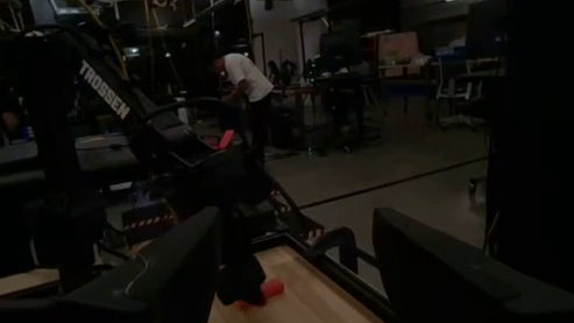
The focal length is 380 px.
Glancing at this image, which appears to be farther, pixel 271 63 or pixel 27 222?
pixel 271 63

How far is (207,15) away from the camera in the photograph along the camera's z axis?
522.7 cm

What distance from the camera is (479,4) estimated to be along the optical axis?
287.1 cm

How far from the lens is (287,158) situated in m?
4.911

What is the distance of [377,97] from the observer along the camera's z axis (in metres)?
5.197

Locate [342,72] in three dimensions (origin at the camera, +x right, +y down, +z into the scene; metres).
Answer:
(0.682, -1.091, 4.707)

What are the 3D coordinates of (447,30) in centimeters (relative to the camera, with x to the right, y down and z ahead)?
(219.9, -179.2, 529.7)

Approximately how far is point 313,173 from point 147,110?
373.2 cm

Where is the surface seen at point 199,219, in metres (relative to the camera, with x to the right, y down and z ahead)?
(-0.022, 0.015, 0.096)

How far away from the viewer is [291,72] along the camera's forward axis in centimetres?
536.1

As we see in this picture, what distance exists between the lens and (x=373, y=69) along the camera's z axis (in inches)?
200.33

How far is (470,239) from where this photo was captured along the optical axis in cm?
252.2

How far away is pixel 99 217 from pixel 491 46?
290.3 centimetres

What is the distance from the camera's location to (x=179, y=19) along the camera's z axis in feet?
17.241

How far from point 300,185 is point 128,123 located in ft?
11.108

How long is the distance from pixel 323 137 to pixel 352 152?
44.3 cm

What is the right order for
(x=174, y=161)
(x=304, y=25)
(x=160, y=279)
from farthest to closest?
(x=304, y=25)
(x=174, y=161)
(x=160, y=279)

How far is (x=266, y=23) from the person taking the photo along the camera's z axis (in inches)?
211.15

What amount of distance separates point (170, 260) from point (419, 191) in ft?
11.581

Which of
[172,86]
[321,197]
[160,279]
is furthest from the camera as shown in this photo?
[172,86]

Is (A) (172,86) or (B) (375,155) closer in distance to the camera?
(B) (375,155)

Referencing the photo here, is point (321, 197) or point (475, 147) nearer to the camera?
point (321, 197)

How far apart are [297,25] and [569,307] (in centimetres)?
570.6
